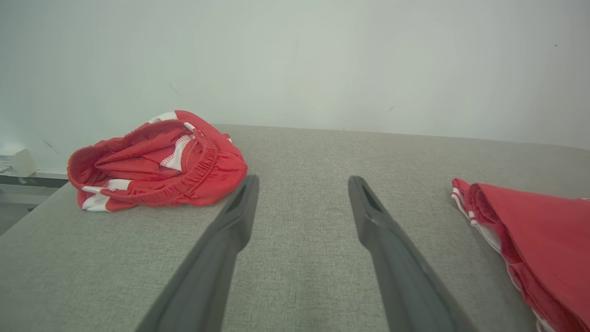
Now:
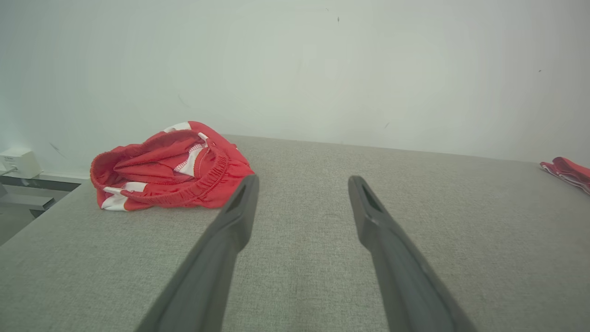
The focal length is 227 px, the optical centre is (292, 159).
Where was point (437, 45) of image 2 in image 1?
[446, 19]
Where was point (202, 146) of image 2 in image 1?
[189, 138]
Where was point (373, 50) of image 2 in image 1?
[376, 26]
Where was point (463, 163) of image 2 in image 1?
[476, 147]
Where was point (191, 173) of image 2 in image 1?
[179, 167]
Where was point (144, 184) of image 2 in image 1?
[129, 181]
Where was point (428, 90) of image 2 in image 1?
[436, 69]
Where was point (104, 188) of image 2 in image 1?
[83, 187]
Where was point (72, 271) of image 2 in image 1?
[49, 281]
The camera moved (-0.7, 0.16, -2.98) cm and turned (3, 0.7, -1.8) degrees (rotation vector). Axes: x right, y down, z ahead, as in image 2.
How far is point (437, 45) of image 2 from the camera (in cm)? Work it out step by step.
In image 1: (446, 19)
Lens distortion: too large to triangulate
Depth ≈ 54.5 cm
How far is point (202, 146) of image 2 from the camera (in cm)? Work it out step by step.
In image 1: (189, 138)
Lens distortion: small
Without the rotation = (189, 138) rotated by (-3, -0.7, 1.8) degrees = (187, 147)
Disparity in x = 187 - 202 = -15 px
Pixels from centre = 187 - 292 = -105 px
Depth = (focal length * move right - pixels from centre * move ahead) / disparity = (227 * (-0.7) - (-105) * (-2.98)) / (-15) = (-158.9 - 312.9) / (-15) = -471.8 / (-15) = 31.5 cm
